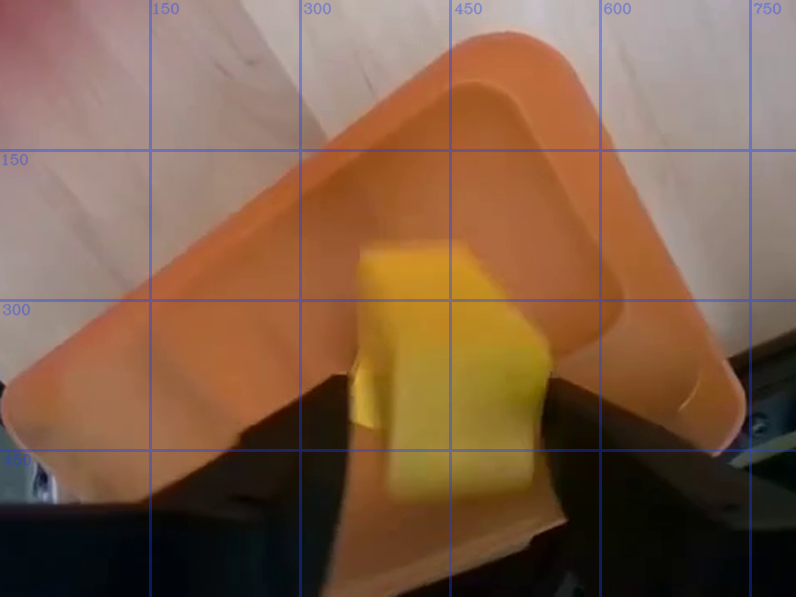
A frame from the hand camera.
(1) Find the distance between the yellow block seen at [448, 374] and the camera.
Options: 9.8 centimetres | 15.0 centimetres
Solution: 9.8 centimetres
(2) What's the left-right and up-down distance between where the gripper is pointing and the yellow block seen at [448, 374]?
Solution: left 0.2 centimetres, up 0.9 centimetres
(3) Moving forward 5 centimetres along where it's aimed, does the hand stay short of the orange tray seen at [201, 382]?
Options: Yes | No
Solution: Yes
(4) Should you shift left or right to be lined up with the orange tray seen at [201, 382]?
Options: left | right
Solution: left
